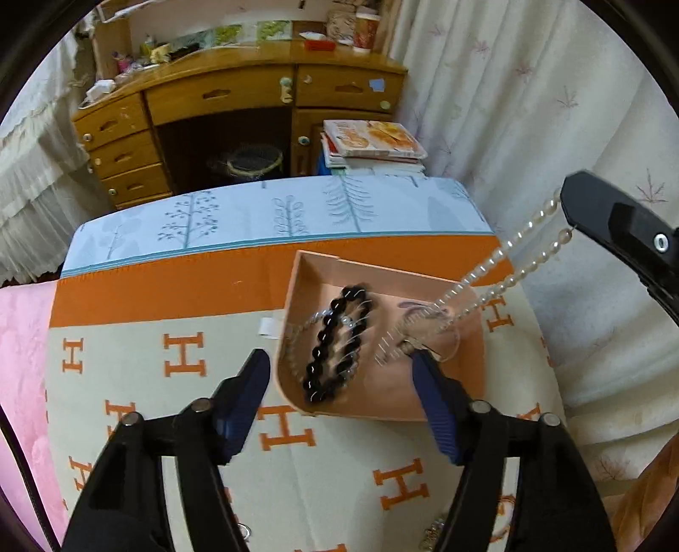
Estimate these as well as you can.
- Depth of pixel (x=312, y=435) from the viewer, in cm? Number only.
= 19.5
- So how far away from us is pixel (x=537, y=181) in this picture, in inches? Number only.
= 13.7
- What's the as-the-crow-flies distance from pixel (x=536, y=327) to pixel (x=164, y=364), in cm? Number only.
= 43.8
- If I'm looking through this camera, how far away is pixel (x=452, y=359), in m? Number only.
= 0.238
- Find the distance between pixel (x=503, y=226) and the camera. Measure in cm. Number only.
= 47.4
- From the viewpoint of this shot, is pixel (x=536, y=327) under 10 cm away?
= No.
